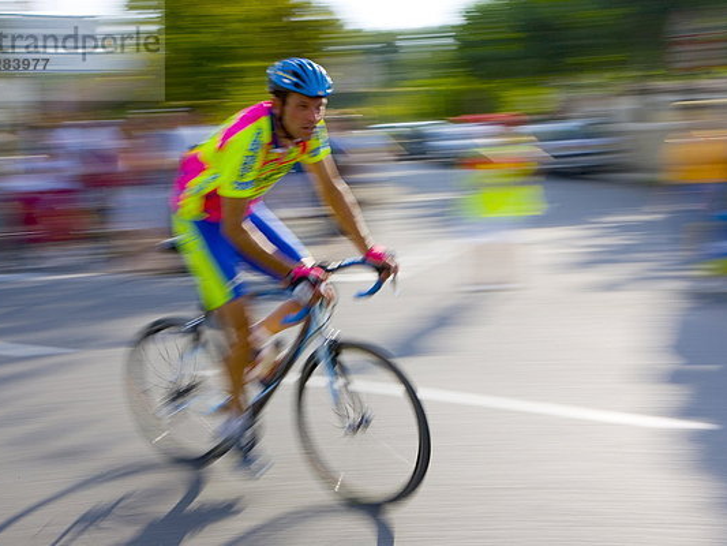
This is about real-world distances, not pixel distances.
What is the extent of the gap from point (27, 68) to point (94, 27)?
1307 millimetres

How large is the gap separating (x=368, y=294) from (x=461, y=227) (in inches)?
401

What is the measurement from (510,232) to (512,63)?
22340 mm

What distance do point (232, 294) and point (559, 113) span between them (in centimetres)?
2153

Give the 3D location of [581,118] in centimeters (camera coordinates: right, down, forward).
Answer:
(457, -324, 2295)

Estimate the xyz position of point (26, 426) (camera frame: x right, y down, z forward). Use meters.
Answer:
(-1.78, 0.81, 5.79)

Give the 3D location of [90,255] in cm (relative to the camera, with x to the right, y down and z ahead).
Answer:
(-289, -18, 1165)

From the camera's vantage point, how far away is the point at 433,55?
116ft

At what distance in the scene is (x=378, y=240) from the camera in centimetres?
1348

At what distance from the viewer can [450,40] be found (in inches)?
1338

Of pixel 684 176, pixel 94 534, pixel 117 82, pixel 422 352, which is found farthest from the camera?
pixel 117 82

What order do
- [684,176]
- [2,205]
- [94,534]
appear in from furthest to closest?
[2,205] > [684,176] > [94,534]

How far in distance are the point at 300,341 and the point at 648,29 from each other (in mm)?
22206

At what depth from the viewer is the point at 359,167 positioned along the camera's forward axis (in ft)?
51.9

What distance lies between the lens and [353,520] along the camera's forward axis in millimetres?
4324

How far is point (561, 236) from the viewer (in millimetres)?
12818

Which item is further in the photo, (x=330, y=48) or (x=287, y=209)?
(x=330, y=48)

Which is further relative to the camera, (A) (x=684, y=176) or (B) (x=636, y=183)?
(B) (x=636, y=183)

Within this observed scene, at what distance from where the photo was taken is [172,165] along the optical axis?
37.9 ft

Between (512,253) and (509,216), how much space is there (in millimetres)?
335

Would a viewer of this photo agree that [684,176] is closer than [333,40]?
Yes

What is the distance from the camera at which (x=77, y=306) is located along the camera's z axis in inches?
358

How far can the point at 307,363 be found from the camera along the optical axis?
450 cm
